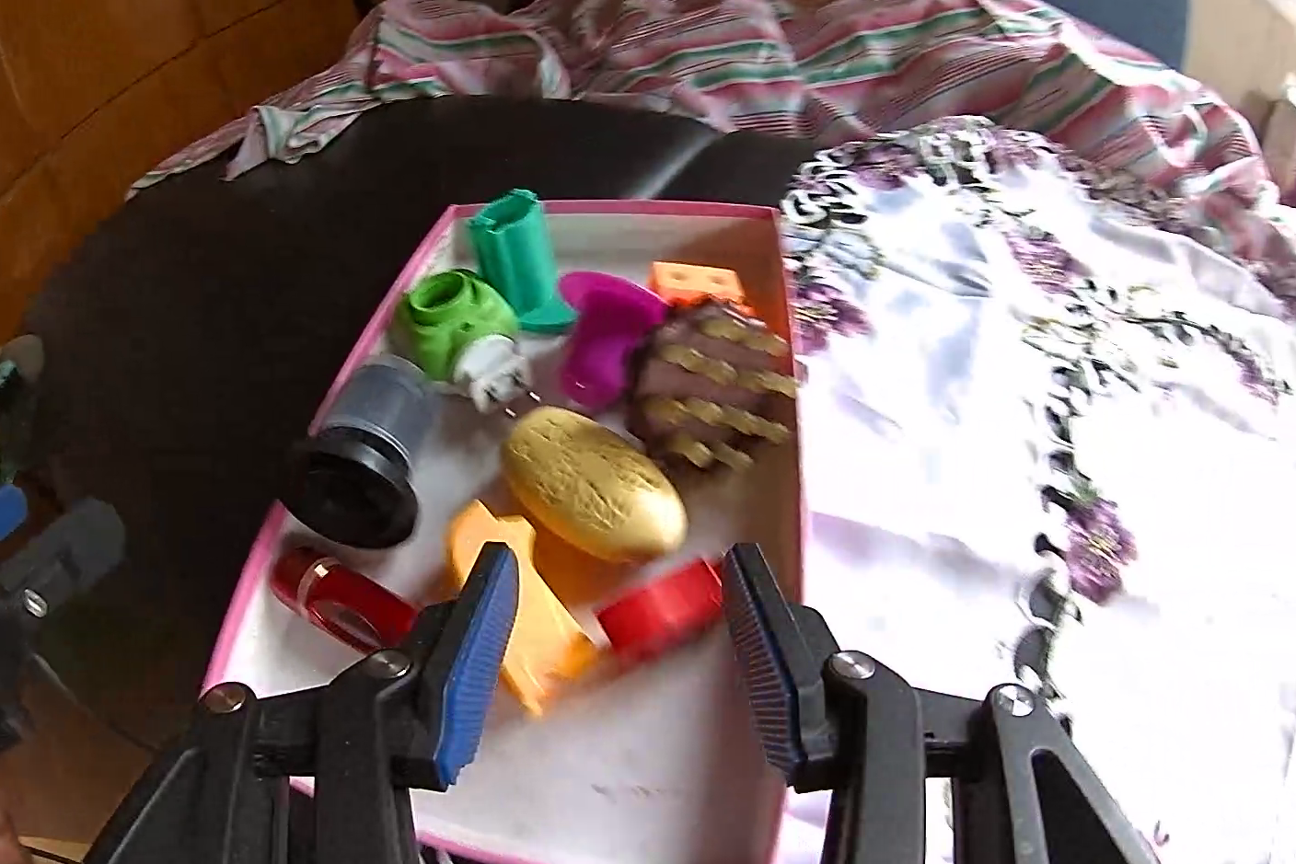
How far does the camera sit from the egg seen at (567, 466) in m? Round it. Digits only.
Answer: 0.19
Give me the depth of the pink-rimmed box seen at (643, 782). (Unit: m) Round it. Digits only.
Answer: 0.15
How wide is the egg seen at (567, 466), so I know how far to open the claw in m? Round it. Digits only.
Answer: 0.04
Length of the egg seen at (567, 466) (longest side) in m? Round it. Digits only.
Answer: 0.07
